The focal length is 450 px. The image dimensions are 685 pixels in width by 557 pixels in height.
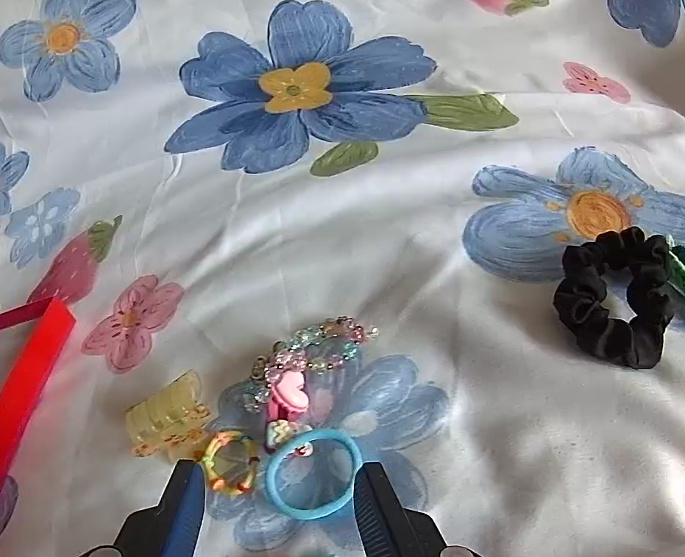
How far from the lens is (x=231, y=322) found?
24.7 cm

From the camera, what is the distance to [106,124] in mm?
473

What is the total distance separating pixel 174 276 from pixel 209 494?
0.16m

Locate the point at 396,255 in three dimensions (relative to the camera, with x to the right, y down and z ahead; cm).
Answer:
(2.9, -1.3, 24.6)

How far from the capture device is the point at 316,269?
0.26 m

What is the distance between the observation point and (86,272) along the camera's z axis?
1.095 ft

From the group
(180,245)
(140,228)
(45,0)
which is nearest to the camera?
(180,245)

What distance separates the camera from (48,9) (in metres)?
0.39

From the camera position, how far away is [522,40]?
42.8cm

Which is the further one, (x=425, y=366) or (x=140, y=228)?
(x=140, y=228)

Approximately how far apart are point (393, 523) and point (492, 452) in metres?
0.09

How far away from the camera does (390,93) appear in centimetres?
41.0

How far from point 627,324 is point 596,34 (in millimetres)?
432

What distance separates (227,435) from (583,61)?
1.660ft

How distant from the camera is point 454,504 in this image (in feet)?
0.49

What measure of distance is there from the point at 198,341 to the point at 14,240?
350 millimetres

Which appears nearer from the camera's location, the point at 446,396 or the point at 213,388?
the point at 446,396

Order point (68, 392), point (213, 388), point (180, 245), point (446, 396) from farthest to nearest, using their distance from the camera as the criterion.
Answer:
point (180, 245) → point (68, 392) → point (213, 388) → point (446, 396)

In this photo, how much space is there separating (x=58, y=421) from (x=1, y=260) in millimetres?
312

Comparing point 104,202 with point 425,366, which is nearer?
point 425,366

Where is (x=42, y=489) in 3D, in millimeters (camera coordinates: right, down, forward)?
(-163, 111, 187)

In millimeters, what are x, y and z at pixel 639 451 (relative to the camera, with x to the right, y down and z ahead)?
(123, 61, 144)

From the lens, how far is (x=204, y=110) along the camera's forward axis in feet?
1.53
